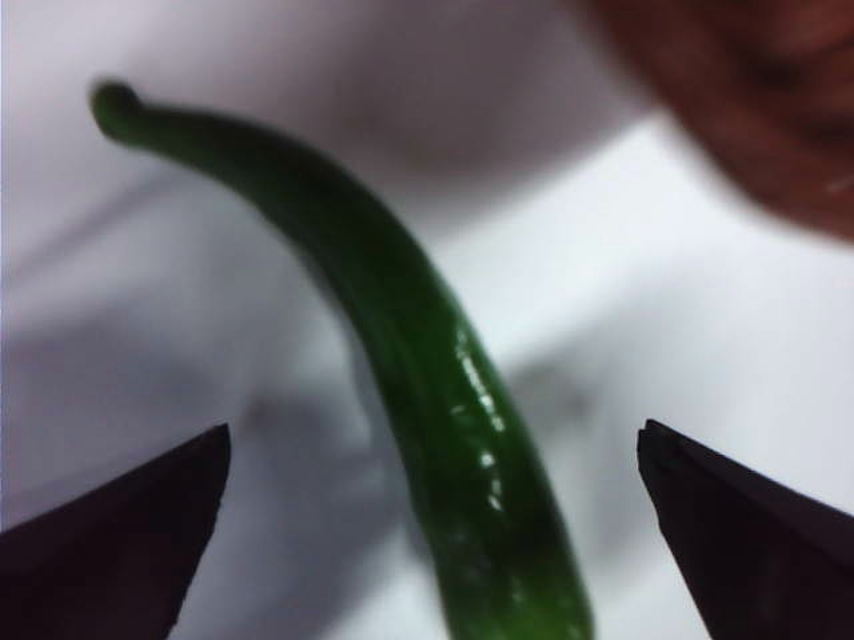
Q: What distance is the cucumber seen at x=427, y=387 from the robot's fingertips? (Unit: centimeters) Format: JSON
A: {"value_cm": 1.9}
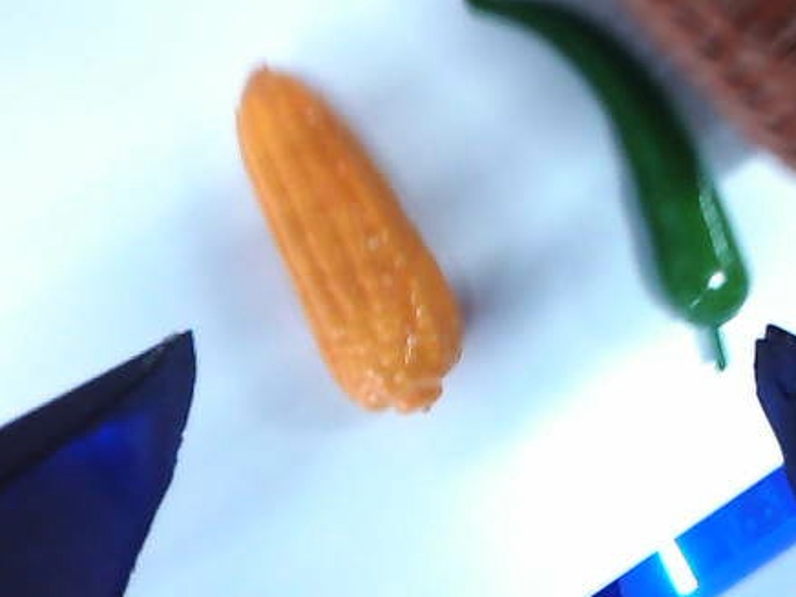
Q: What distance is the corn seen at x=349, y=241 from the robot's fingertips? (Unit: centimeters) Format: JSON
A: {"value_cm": 15.8}
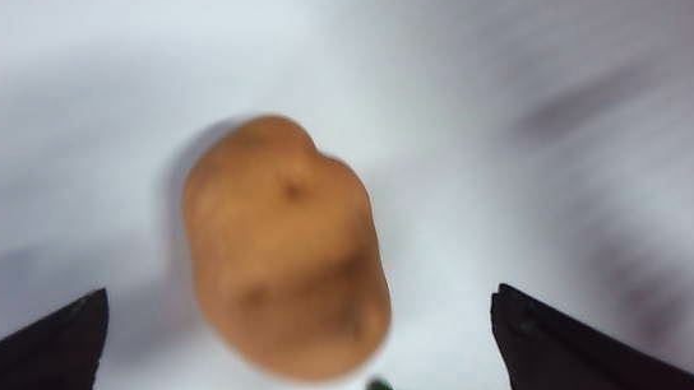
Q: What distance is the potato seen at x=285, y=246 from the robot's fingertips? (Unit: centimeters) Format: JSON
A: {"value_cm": 4.7}
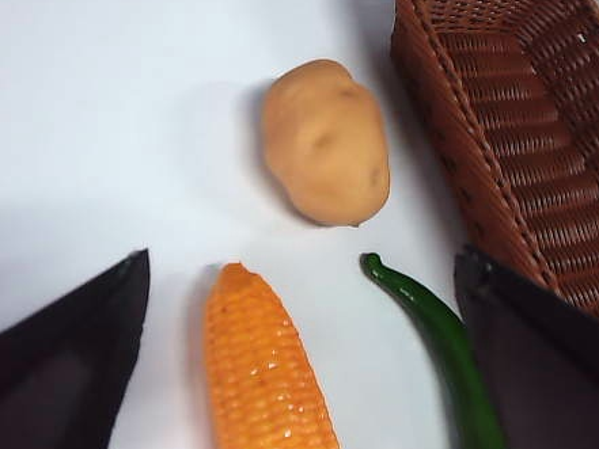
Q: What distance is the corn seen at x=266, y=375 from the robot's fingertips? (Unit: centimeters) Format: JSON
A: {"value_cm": 13.6}
